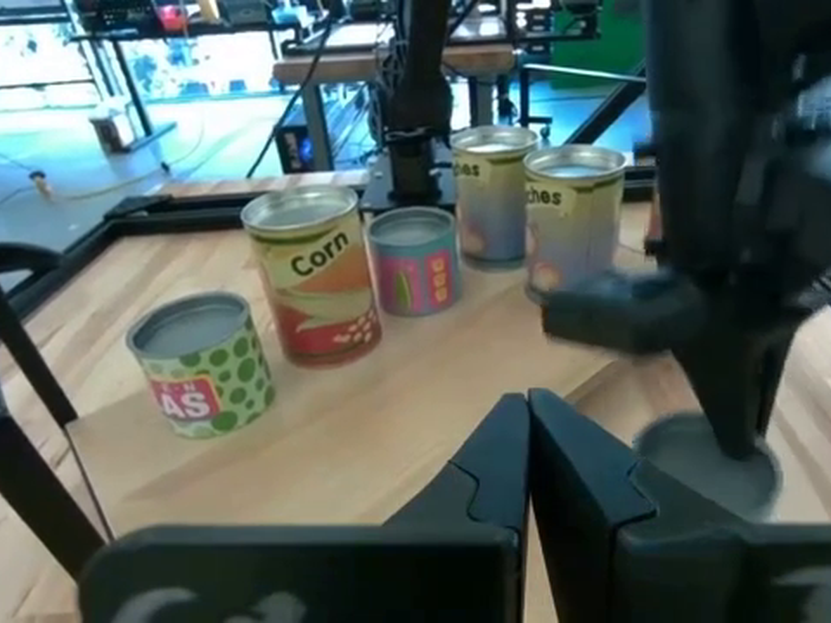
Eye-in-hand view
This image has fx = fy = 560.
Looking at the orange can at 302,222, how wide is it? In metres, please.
Approximately 0.062 metres.
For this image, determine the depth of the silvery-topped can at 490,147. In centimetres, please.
About 40.4 centimetres from the camera.
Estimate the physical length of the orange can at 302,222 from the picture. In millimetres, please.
around 109 millimetres
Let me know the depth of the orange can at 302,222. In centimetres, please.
Its depth is about 31.8 centimetres.
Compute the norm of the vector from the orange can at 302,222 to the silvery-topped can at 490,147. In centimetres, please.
approx 15.5 centimetres
